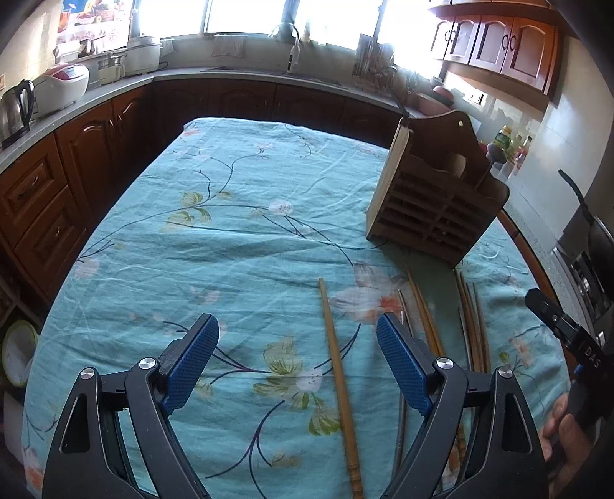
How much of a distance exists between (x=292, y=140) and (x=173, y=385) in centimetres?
46.8

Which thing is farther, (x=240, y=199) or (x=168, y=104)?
(x=168, y=104)

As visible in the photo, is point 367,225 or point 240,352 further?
point 367,225

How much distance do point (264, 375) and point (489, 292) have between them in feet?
1.066

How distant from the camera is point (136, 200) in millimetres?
248

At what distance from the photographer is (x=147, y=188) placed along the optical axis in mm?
268

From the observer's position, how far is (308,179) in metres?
0.347

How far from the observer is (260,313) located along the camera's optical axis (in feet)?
0.617

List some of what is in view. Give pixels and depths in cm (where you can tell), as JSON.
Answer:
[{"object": "kettle", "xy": [15, 111]}, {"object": "wooden utensil holder", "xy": [434, 195], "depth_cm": 21.7}, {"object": "rice cooker", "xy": [63, 88]}]

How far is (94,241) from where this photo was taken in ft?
0.631

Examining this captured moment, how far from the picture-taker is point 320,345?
179mm

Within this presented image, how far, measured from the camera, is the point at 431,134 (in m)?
0.219

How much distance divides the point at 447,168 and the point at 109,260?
0.379 metres

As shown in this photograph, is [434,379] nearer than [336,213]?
Yes

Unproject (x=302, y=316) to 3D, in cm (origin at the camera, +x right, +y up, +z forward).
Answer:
(0.6, -5.4, 19.3)

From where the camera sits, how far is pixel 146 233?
0.712ft

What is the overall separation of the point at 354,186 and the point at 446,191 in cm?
17.0

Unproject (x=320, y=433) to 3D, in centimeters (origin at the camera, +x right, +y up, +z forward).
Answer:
(1.8, -12.7, 12.9)
